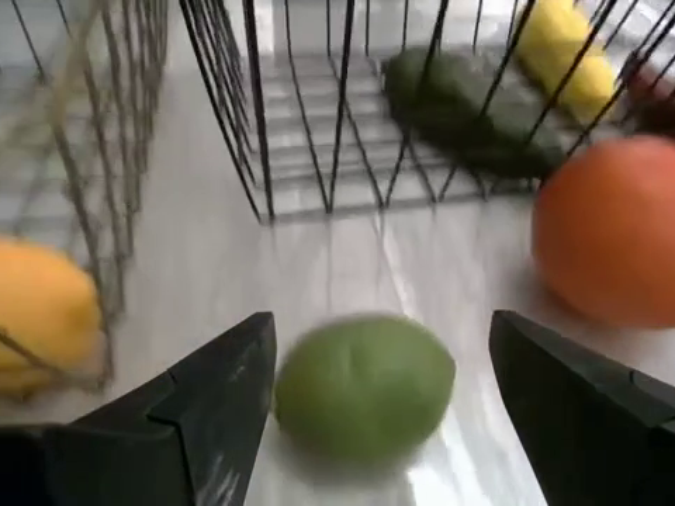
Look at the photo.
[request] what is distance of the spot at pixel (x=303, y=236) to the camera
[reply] 229 mm
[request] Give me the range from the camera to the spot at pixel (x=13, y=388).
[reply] 159 mm
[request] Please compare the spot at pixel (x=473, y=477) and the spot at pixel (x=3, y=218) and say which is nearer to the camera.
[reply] The spot at pixel (x=473, y=477)
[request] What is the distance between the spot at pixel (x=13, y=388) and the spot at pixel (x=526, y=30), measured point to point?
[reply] 369 mm
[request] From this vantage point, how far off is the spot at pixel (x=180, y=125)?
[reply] 285 mm
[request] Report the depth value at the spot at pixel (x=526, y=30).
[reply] 331 mm
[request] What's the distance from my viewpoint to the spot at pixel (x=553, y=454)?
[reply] 80 mm
